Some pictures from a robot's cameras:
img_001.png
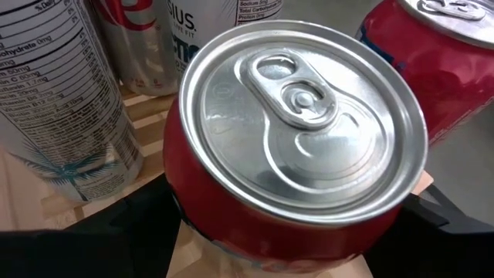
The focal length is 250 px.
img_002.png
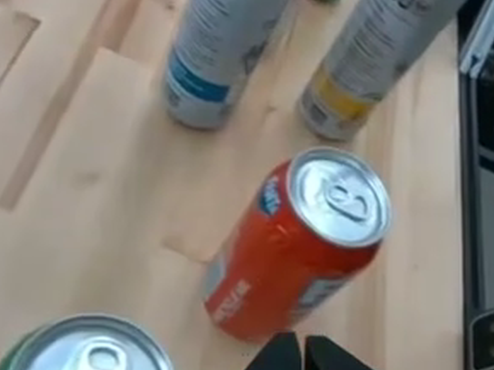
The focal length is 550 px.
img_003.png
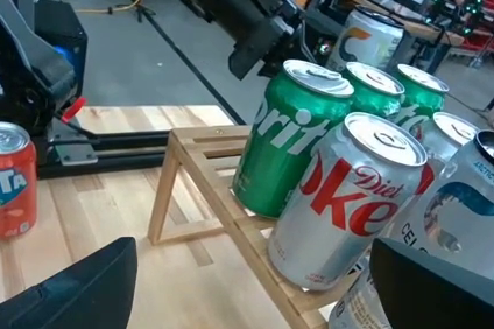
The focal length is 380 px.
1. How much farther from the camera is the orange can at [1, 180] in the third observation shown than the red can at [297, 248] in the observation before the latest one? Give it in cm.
12.6 centimetres
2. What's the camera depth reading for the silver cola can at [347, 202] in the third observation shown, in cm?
around 22.5 centimetres
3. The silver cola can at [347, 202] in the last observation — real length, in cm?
around 13.0 centimetres
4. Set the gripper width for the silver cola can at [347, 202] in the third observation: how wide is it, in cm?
around 5.9 centimetres
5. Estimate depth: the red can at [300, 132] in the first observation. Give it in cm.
around 6.4 centimetres
